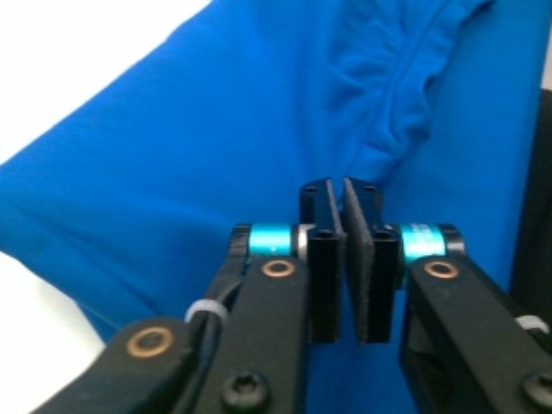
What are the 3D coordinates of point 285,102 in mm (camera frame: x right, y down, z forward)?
(5, -47, 168)

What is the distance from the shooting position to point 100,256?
13.1 cm

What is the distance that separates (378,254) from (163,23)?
0.627ft

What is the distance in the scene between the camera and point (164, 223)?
14.2 cm

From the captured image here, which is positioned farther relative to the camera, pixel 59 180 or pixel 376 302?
pixel 59 180

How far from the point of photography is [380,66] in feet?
0.570

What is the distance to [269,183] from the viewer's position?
0.157m

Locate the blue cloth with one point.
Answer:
(197,130)

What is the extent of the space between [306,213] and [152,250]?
63 mm

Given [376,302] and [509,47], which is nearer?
[376,302]

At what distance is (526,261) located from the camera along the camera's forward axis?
0.258 m

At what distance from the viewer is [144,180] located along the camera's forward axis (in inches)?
5.88

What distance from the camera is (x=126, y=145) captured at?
155 millimetres

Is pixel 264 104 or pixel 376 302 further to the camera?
pixel 264 104

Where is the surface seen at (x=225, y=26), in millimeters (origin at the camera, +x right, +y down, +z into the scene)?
(-24, -87, 182)

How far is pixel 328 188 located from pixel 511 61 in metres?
0.139

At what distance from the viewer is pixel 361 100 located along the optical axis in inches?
6.57

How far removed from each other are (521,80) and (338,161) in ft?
0.331
